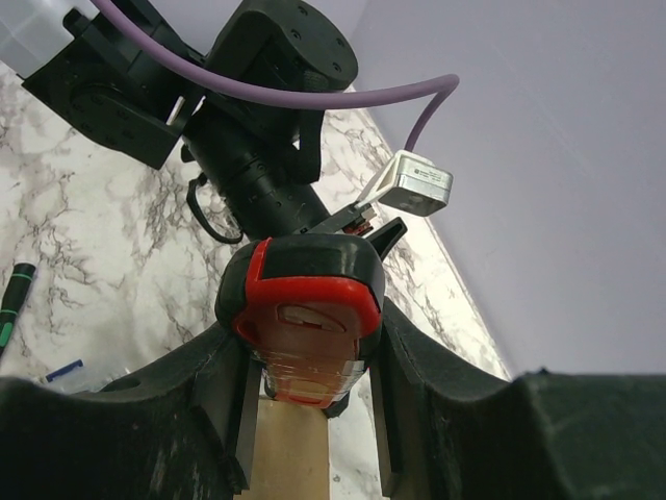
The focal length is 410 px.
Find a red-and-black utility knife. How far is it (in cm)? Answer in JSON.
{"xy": [302, 296], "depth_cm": 7.6}
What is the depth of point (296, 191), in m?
0.260
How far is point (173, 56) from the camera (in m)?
0.198
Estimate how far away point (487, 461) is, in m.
0.048
